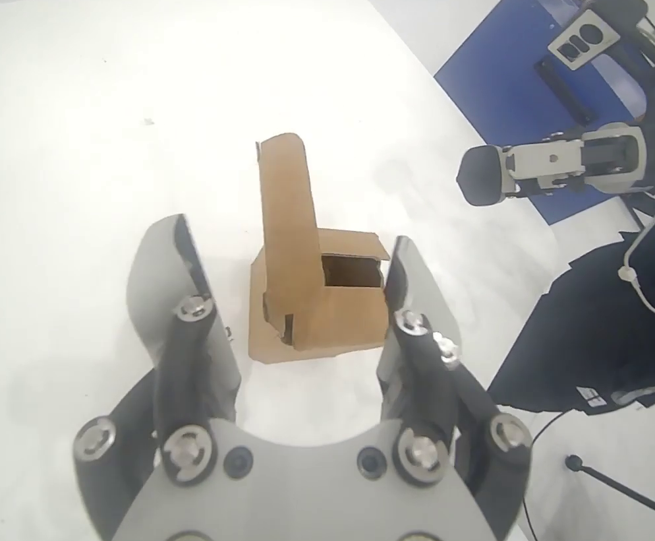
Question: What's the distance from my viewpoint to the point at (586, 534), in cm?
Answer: About 126.9 centimeters.

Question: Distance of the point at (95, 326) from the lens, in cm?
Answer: It's about 21.4 centimeters away.

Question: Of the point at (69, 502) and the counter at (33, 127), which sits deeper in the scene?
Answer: Looks like the counter at (33, 127).

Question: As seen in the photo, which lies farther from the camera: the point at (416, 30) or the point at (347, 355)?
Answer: My answer is the point at (416, 30).

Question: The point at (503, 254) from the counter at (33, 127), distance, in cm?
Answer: Around 54.5 centimeters.

